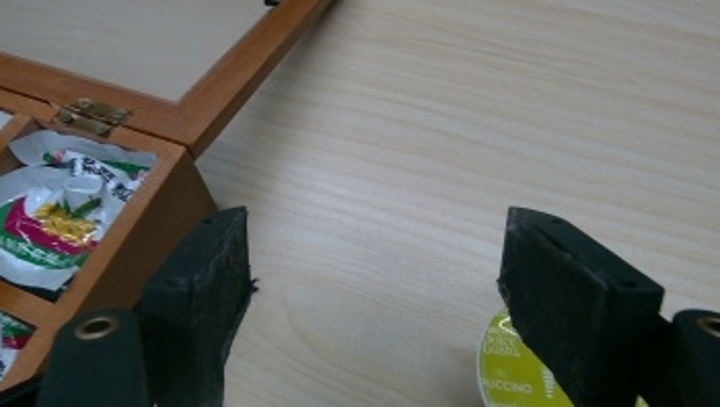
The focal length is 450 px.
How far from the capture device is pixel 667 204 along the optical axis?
20.4cm

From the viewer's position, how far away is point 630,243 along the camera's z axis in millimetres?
194

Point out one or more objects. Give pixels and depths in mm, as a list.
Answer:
- box wall (122, 260): 136 mm
- green cappuccino capsule (519, 393): 131 mm

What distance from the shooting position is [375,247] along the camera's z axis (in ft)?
0.633

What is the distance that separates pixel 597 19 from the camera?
0.878 ft

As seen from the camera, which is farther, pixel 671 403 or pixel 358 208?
pixel 358 208

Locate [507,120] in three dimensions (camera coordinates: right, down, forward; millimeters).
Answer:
(73, -42, 229)

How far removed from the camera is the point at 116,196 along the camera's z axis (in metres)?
0.152

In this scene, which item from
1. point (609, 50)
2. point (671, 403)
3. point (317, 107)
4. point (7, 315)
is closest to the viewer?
point (671, 403)

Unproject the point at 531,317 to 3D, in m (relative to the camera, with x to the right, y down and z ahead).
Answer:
(0.032, 0.021, 0.085)

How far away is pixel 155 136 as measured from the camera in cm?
15.9

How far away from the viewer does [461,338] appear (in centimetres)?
17.4

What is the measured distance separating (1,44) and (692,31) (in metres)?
0.402

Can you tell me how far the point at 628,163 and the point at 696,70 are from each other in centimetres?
8.0

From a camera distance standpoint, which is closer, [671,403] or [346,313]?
[671,403]

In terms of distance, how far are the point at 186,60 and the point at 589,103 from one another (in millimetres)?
218

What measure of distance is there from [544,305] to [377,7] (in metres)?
0.239

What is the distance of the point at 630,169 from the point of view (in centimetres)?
21.4
